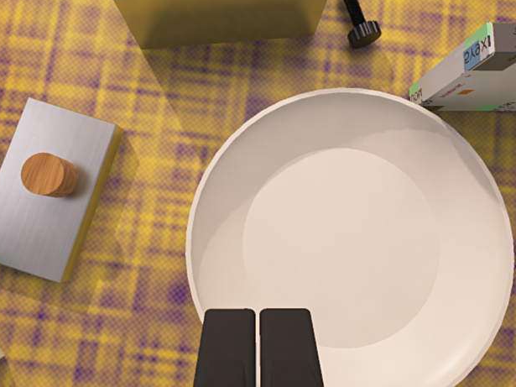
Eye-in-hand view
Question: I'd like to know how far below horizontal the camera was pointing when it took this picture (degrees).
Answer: 84

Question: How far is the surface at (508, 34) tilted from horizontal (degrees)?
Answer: 0

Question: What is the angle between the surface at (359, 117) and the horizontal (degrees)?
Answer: 31

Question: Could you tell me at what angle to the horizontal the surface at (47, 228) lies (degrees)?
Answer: 0

